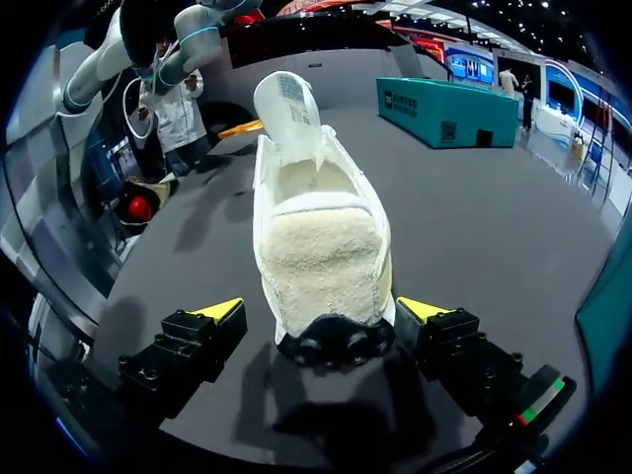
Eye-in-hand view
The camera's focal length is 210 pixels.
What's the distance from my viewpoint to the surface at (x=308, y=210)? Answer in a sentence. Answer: Seen from the camera, the surface at (x=308, y=210) lies at a depth of 64 millimetres.
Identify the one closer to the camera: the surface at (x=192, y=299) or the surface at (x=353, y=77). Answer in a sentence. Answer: Comparing the surface at (x=192, y=299) and the surface at (x=353, y=77), the smaller distance from the camera belongs to the surface at (x=192, y=299).
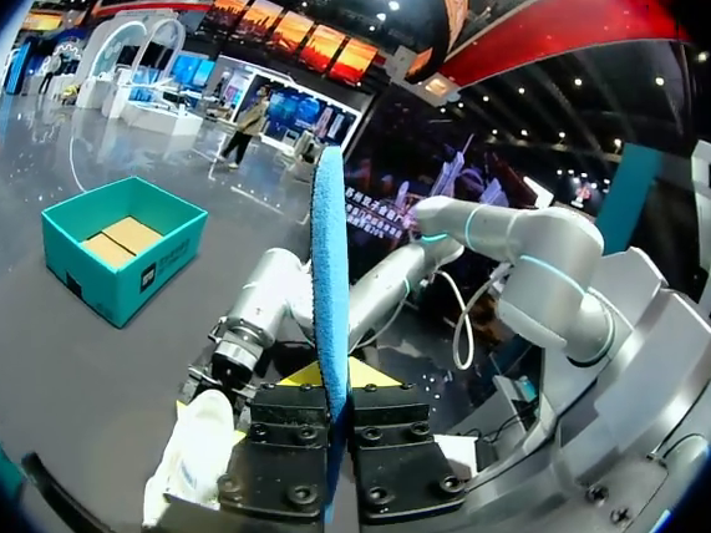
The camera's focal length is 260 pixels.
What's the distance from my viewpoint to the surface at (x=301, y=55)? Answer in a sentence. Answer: Seen from the camera, the surface at (x=301, y=55) lies at a depth of 5507 millimetres.
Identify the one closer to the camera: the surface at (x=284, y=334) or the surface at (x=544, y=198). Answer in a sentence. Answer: Comparing the surface at (x=284, y=334) and the surface at (x=544, y=198), the smaller distance from the camera belongs to the surface at (x=284, y=334).
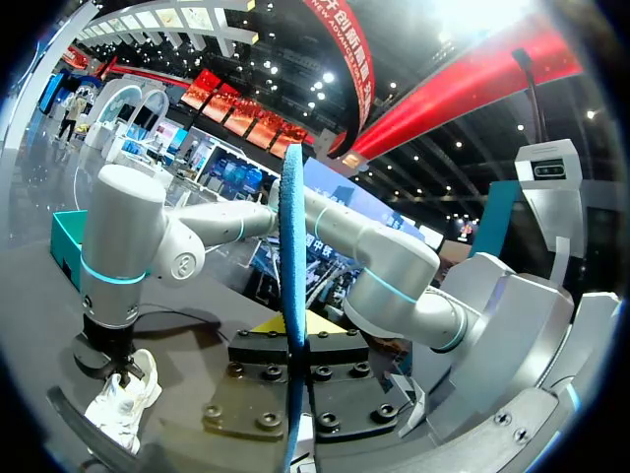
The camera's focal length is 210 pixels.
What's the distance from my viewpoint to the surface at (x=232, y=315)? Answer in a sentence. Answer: Seen from the camera, the surface at (x=232, y=315) lies at a depth of 777 millimetres.
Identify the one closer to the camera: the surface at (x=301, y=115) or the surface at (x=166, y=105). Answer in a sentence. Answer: Comparing the surface at (x=301, y=115) and the surface at (x=166, y=105), the smaller distance from the camera belongs to the surface at (x=166, y=105).
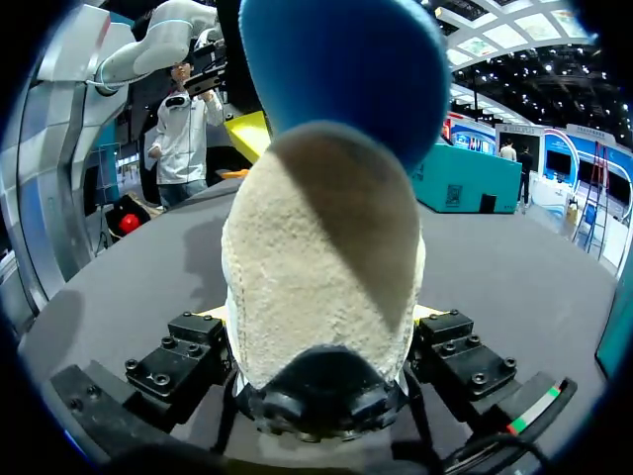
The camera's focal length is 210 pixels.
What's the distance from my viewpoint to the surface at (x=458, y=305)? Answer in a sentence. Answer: Seen from the camera, the surface at (x=458, y=305) lies at a depth of 145 millimetres.
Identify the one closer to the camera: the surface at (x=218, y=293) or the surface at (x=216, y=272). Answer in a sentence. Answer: Comparing the surface at (x=218, y=293) and the surface at (x=216, y=272), the smaller distance from the camera belongs to the surface at (x=218, y=293).
